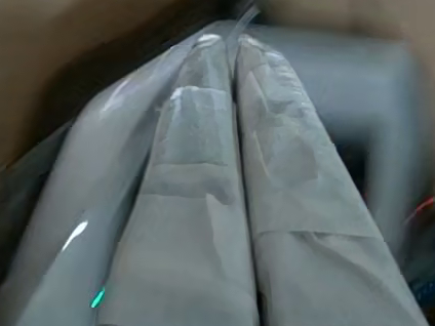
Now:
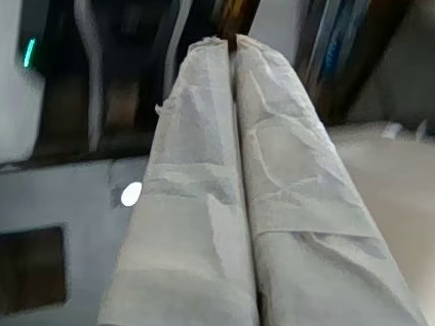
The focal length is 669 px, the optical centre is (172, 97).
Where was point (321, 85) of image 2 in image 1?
out of view
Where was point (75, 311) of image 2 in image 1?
out of view
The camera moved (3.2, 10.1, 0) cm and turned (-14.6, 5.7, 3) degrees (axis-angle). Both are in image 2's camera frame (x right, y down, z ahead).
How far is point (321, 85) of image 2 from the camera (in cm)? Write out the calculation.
Match in image 1: out of view, so can't triangulate
Estimated depth ≈ 132.4 cm
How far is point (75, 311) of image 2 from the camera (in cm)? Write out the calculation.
Match in image 1: out of view, so can't triangulate
Estimated depth ≈ 49.2 cm
